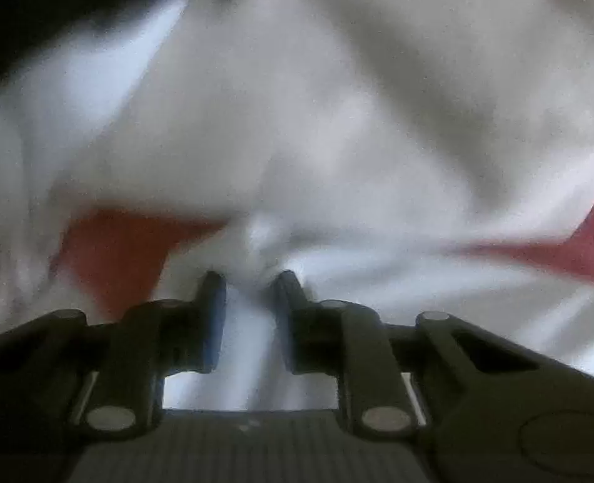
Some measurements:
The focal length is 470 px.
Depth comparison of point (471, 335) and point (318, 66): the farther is point (318, 66).
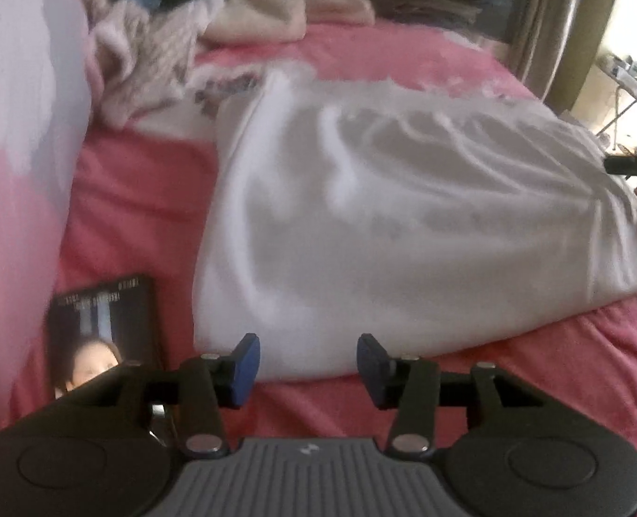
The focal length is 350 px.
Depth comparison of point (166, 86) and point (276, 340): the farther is point (166, 86).
